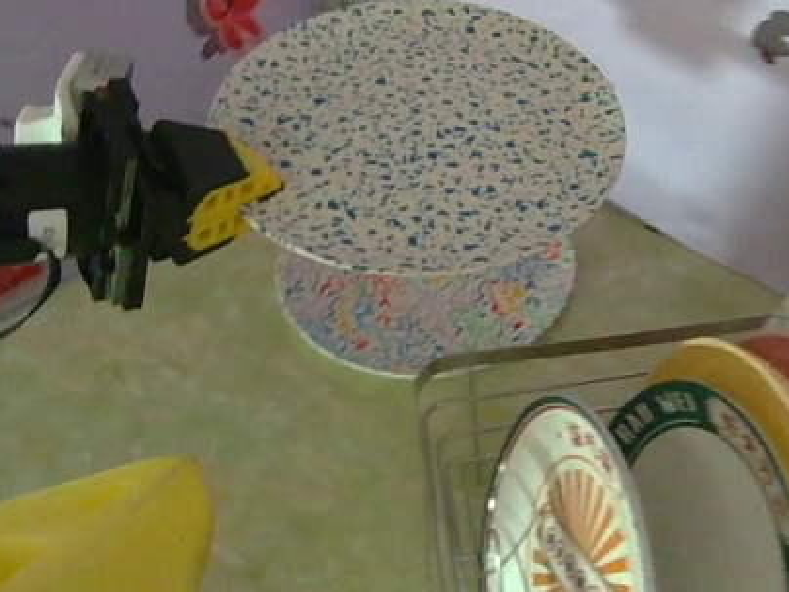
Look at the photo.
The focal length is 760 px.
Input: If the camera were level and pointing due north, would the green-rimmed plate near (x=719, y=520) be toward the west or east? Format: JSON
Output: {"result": "east"}
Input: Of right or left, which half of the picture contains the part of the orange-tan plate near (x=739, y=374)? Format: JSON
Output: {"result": "right"}
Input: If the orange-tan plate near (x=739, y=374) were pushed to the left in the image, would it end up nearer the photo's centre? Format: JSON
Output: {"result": "yes"}
